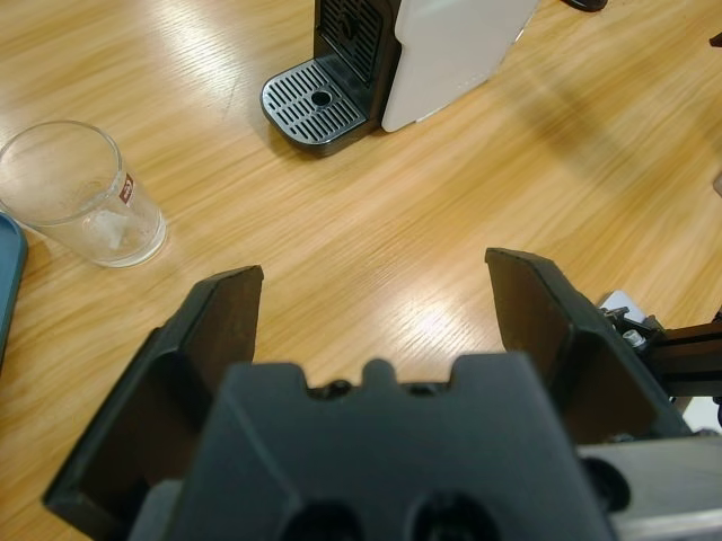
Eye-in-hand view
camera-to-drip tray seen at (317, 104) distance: 0.313 m.
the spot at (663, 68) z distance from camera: 0.485 m.
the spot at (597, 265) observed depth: 0.357 m.
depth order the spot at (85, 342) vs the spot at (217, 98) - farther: The spot at (217, 98).
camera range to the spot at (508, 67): 0.414 m.
